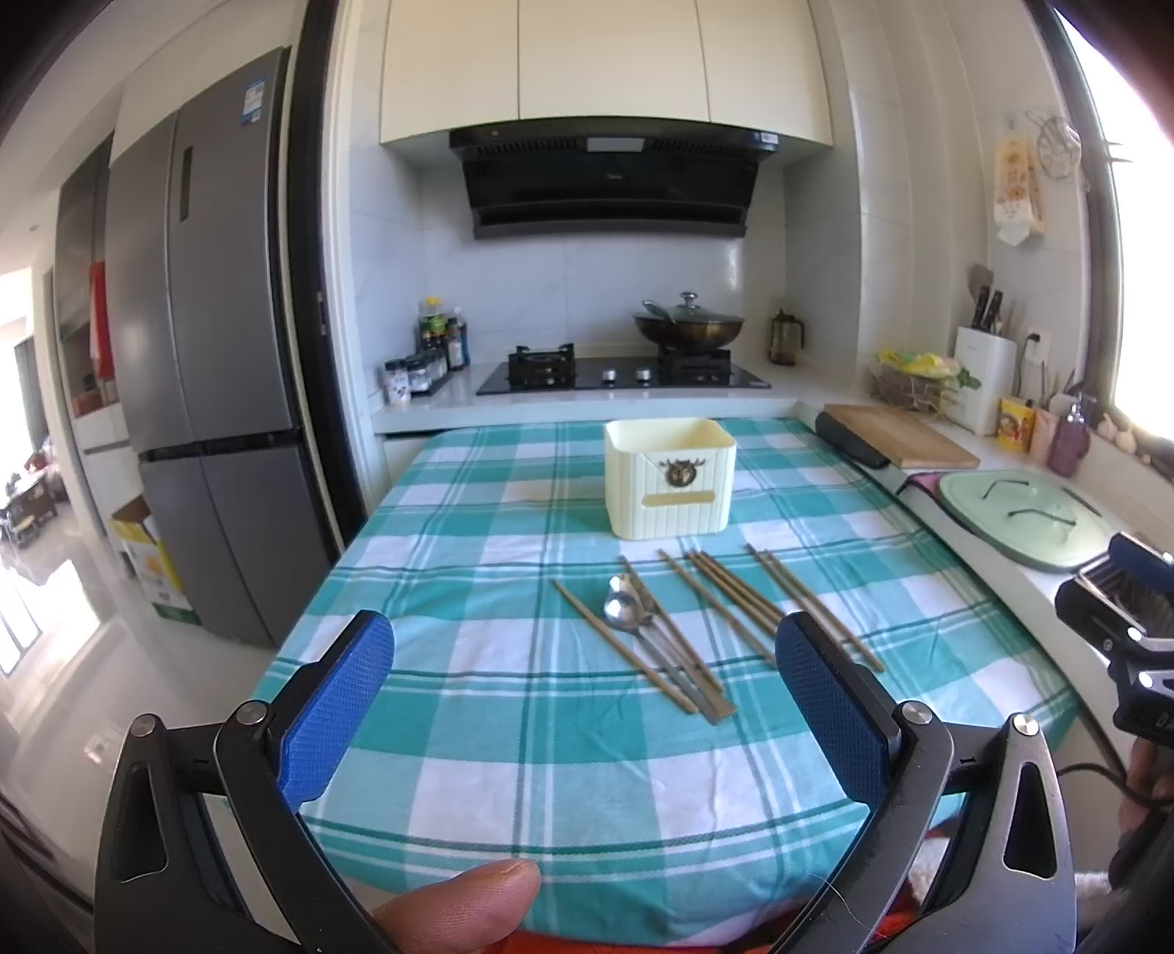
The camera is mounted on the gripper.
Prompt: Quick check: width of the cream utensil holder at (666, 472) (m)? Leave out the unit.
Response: 0.16

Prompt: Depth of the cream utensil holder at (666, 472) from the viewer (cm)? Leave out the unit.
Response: 55

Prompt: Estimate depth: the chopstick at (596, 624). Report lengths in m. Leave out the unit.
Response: 0.45

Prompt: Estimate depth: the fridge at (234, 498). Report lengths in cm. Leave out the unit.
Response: 102

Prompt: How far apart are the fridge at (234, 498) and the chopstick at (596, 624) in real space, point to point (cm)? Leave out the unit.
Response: 117

